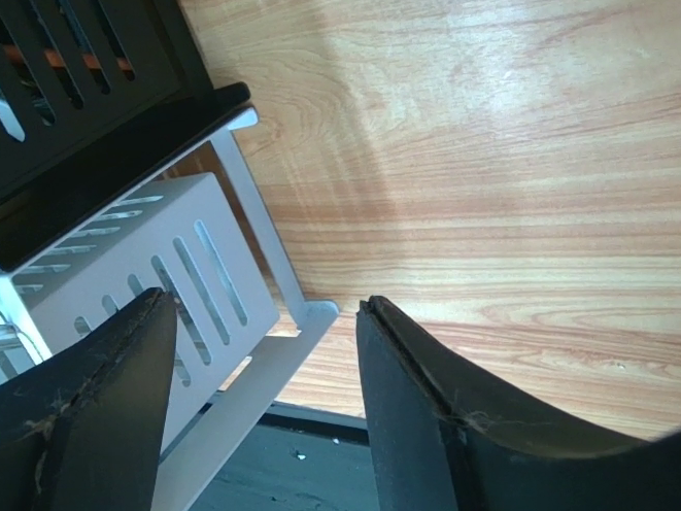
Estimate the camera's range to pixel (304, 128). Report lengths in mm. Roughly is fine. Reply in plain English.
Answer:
Measured from the camera, pixel (304, 128) is 268mm away.
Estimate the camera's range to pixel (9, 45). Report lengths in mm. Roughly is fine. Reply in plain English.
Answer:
Measured from the camera, pixel (9, 45) is 198mm away.
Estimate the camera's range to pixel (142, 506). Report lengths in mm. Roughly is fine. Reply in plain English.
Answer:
Measured from the camera, pixel (142, 506) is 114mm away.
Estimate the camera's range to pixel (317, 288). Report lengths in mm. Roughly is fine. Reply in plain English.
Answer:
Measured from the camera, pixel (317, 288) is 318mm away.
